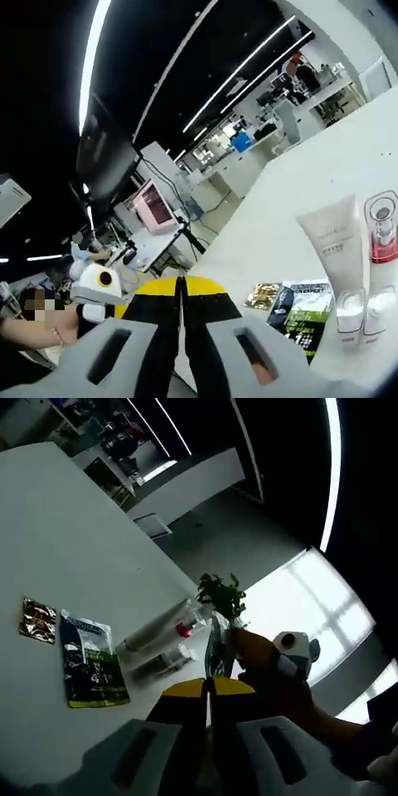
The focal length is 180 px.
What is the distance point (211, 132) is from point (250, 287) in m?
5.430

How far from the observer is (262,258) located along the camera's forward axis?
16.34 inches

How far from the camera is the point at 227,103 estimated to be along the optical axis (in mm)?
5098

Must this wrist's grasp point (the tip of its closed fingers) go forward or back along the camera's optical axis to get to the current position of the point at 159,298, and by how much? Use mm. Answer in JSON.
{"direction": "back", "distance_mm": 51}

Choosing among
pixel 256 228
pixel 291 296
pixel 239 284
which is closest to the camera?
pixel 291 296

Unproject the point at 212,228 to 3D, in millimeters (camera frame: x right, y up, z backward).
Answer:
(242, -513, -3034)

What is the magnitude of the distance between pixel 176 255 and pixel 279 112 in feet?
9.973

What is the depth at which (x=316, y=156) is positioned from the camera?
634 mm

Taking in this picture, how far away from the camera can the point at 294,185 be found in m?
0.600

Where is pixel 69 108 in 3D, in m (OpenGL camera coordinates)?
(-1.790, 1.295, -1.725)

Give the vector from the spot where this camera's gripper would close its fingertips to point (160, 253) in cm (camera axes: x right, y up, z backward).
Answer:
(-14.2, -15.4, -50.4)

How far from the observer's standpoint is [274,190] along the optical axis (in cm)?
69.9

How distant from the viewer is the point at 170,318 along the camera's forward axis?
6.2cm

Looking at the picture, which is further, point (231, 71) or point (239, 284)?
point (231, 71)

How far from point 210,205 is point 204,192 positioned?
0.334m

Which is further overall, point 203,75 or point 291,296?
point 203,75

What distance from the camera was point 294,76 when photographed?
3.260m

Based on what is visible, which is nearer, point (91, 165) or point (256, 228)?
point (256, 228)

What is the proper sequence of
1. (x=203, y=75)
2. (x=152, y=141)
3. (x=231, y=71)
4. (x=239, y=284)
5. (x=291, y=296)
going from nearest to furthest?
(x=291, y=296)
(x=239, y=284)
(x=203, y=75)
(x=231, y=71)
(x=152, y=141)

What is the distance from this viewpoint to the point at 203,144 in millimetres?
5131

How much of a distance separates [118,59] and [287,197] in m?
2.598

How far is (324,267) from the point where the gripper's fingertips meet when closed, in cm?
13.9

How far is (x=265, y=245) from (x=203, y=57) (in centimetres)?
381.6

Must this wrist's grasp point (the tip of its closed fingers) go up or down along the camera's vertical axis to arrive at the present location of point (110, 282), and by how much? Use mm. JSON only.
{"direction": "down", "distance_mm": 77}

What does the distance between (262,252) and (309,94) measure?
4274 mm

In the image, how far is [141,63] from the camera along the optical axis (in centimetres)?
198.9

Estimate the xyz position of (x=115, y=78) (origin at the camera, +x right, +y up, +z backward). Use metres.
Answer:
(-1.209, 1.833, -1.949)
